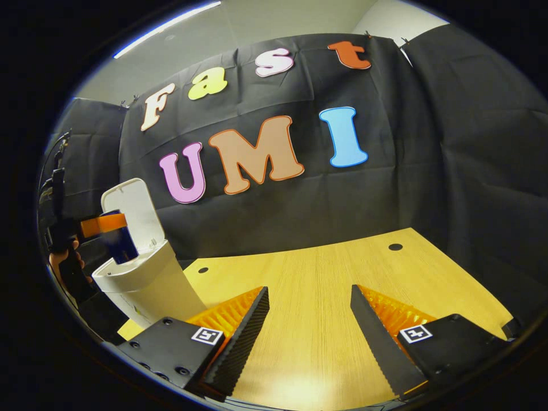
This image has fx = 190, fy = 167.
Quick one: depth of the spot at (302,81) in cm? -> Approx. 68.3 cm.
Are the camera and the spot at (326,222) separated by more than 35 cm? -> Yep.
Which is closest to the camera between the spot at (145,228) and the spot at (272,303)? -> The spot at (145,228).
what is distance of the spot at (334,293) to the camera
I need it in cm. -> Approx. 45.8 cm.
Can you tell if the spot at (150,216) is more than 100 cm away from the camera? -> Nope.
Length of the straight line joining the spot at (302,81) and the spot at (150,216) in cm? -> Approx. 83.9 cm.
